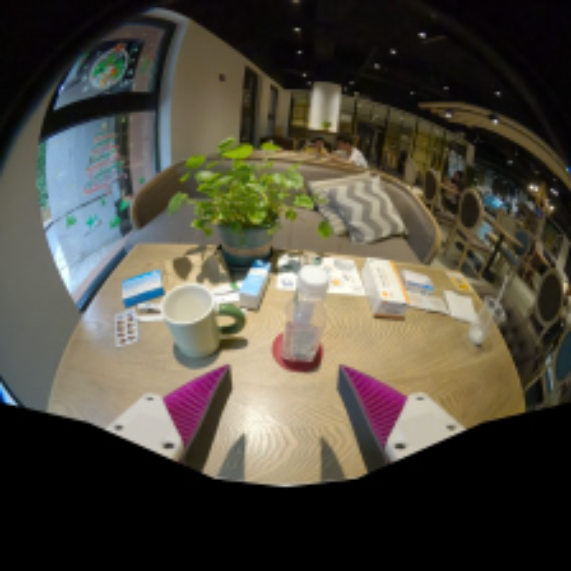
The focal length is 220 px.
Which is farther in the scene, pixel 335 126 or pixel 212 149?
pixel 335 126

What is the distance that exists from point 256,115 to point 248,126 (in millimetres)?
360

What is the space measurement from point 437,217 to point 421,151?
4.009 meters

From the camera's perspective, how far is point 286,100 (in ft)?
14.111

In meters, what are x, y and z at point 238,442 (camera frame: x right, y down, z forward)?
(-0.065, 0.215, 0.242)

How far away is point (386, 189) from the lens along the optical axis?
128.2cm

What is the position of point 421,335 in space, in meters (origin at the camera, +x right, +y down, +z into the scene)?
(0.300, 0.111, 0.416)

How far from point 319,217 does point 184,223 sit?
78.9cm

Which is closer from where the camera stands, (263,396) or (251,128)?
(263,396)

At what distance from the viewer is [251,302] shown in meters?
0.421

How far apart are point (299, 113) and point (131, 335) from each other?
6.357 metres

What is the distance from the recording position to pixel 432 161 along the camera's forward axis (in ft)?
15.016

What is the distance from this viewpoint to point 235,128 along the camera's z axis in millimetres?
2657

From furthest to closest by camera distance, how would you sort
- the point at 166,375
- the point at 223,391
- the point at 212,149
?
the point at 212,149 > the point at 166,375 > the point at 223,391

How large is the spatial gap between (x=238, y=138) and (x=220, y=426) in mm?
3653

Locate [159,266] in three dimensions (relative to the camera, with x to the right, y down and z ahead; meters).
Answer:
(-0.332, -0.048, 0.518)

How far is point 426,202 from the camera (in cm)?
238.0

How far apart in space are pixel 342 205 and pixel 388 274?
814mm

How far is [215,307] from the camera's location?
316 millimetres

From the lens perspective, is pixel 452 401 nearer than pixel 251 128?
Yes

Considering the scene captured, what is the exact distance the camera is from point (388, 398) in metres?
0.100

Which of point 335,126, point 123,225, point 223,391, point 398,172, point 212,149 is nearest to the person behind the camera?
point 223,391

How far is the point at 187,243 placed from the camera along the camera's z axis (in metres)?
0.936
